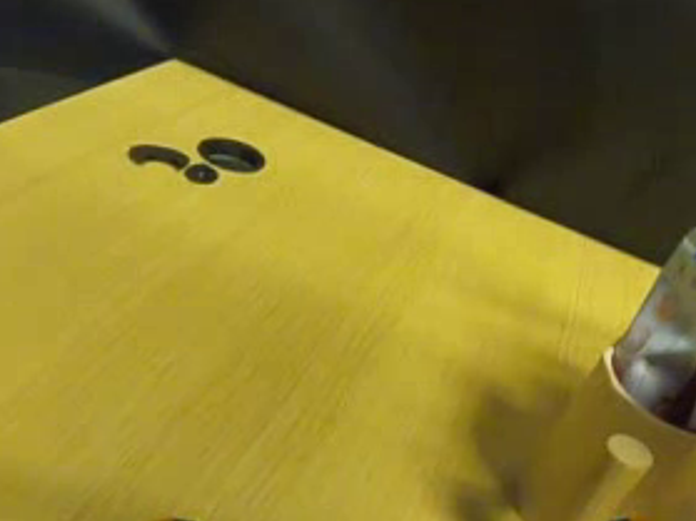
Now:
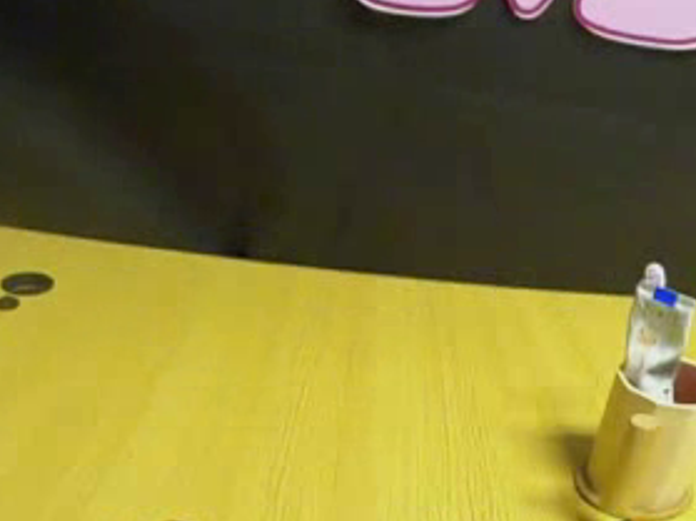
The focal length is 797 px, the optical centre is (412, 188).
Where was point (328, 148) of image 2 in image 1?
[668, 100]
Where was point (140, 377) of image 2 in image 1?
[343, 325]
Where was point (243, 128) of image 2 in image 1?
[573, 44]
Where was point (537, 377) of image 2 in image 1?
out of view
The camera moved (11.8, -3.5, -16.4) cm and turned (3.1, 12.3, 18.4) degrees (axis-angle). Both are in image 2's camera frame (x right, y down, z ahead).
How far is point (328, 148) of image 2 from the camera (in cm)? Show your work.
Same point in image 1: (668, 100)
Lens distortion: too large to triangulate
Depth ≈ 75.7 cm
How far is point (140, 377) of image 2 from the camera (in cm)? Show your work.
Same point in image 1: (343, 325)
Lens distortion: too large to triangulate
Depth ≈ 59.9 cm
